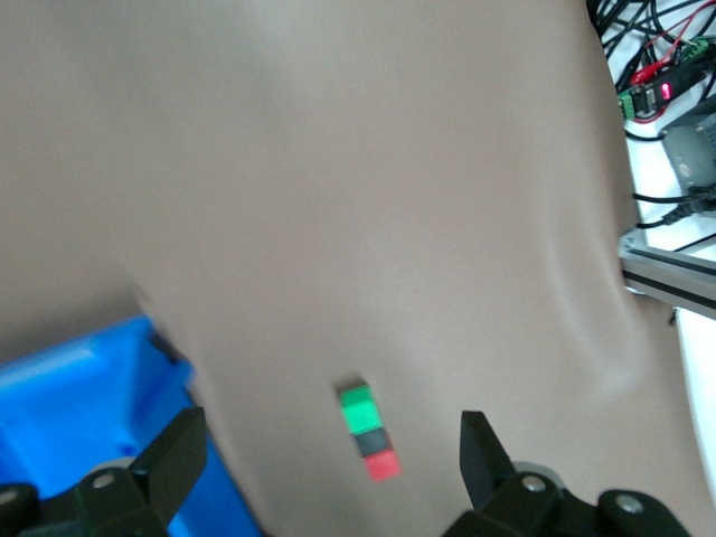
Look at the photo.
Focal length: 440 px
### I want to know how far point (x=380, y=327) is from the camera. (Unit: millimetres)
494

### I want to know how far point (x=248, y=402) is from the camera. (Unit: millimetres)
504

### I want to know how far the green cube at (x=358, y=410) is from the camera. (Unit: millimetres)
485

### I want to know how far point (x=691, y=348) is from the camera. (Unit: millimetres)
527

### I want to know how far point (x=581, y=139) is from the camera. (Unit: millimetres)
460

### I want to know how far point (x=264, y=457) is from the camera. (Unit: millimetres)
522

